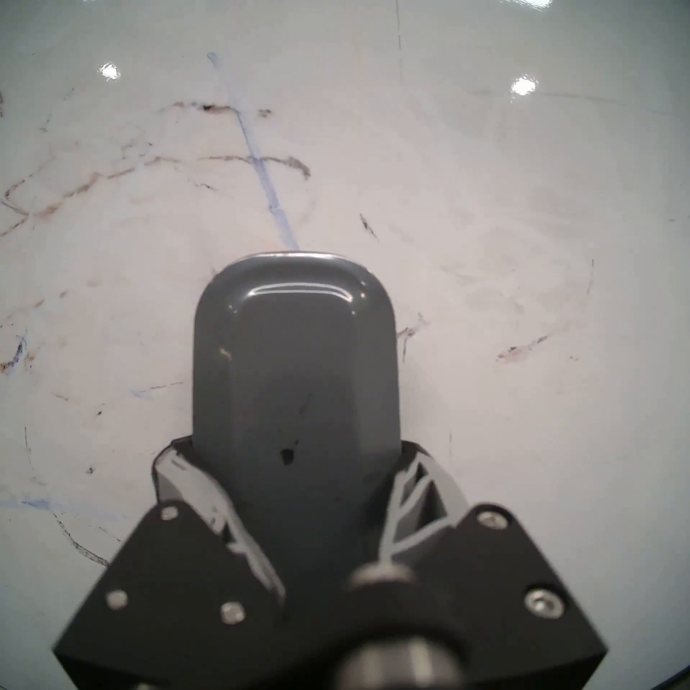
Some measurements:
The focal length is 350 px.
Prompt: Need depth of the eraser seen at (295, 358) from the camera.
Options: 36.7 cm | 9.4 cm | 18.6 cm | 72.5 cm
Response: 9.4 cm

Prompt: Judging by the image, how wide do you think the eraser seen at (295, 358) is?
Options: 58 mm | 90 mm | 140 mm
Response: 58 mm

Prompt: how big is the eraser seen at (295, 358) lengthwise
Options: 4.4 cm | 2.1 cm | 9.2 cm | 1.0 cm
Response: 9.2 cm

